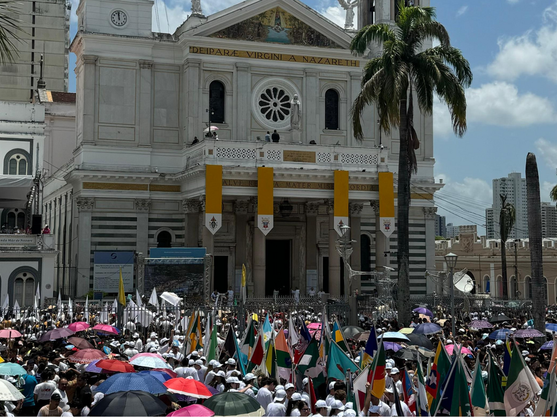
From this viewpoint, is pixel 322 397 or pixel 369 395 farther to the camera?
pixel 322 397

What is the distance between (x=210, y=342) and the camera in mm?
16918

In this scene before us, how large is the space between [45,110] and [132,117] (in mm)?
15871

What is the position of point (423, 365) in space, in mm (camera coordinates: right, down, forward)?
(3773, 4094, 19569)

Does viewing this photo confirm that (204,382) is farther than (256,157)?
No

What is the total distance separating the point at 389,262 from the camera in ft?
153

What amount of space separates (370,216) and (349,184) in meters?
6.68

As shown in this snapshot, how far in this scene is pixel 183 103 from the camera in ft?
148

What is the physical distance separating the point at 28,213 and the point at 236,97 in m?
15.9

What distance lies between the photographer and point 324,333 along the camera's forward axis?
640 inches

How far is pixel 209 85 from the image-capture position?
45.0 meters

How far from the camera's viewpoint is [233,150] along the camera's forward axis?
40033 millimetres

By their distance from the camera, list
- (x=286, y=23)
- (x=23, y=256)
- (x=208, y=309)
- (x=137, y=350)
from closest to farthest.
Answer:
(x=137, y=350) < (x=208, y=309) < (x=23, y=256) < (x=286, y=23)

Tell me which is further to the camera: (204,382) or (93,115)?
(93,115)

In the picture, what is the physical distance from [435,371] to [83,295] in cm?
3085

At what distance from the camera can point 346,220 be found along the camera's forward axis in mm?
40992

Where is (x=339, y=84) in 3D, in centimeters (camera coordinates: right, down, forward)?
(383, -784, 4734)

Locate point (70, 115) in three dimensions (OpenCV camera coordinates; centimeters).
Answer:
(-1623, -722, 5807)

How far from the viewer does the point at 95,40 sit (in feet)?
142

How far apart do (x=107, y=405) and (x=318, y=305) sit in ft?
55.4

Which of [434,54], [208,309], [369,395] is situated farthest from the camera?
[434,54]

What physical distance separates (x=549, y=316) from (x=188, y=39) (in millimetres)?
26070

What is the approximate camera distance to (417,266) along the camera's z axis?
48.6 m
